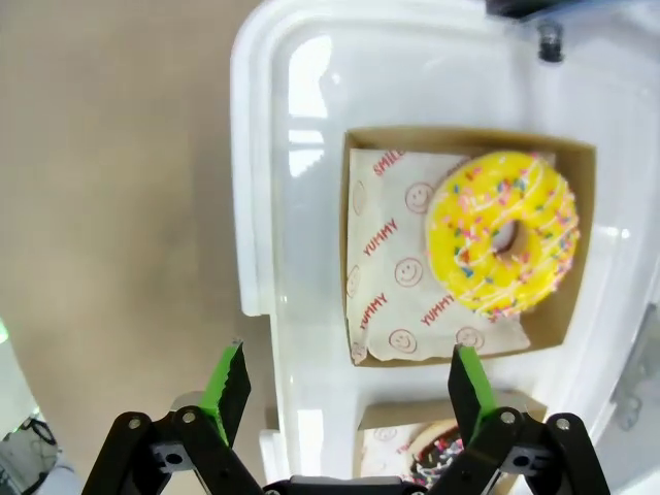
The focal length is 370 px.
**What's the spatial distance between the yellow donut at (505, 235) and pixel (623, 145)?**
roughly 11.7 centimetres

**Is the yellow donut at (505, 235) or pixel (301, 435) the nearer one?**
the yellow donut at (505, 235)

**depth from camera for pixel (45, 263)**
roughly 22.7 centimetres

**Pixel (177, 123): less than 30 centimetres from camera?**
yes

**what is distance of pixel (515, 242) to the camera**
roughly 19.4 centimetres

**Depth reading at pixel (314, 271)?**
roughly 21.7 centimetres

